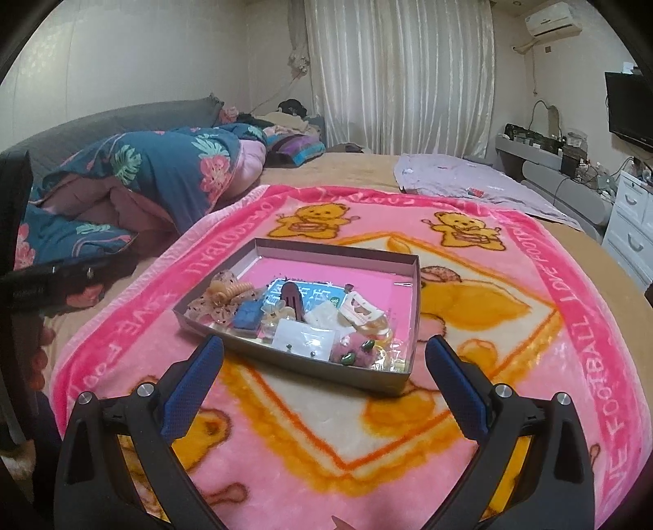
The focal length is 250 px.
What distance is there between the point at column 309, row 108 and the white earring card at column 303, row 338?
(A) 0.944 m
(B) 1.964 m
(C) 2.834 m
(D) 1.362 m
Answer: C
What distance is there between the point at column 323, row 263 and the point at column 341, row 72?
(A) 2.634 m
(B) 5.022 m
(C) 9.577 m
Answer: A
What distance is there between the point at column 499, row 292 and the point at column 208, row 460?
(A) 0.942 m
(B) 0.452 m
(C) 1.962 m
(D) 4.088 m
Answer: B
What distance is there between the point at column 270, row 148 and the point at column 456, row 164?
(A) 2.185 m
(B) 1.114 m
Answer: B
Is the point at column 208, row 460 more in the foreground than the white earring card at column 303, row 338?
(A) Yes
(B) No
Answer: A
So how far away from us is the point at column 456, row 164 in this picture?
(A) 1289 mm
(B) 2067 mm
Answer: A
